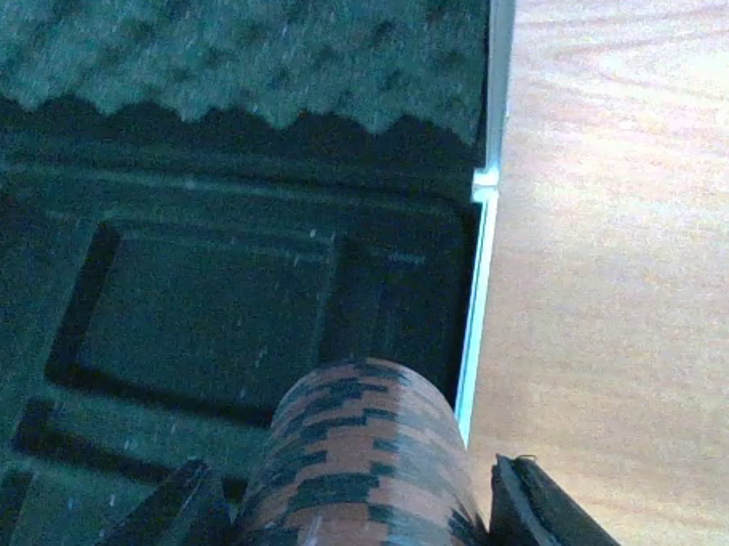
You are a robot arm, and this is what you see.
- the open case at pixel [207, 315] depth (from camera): 23 centimeters.
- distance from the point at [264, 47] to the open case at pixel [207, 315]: 10 centimeters.
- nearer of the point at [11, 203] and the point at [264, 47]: The point at [264, 47].
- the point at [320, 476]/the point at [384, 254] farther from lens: The point at [384, 254].
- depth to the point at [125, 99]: 22 centimeters.
